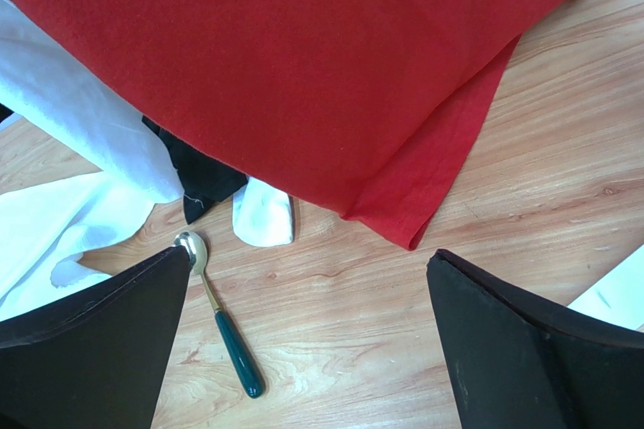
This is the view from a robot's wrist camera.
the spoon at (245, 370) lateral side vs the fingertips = Left
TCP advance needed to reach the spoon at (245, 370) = 33 millimeters
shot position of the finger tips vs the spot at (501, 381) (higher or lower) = Higher
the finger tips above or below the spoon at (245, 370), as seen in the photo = Above
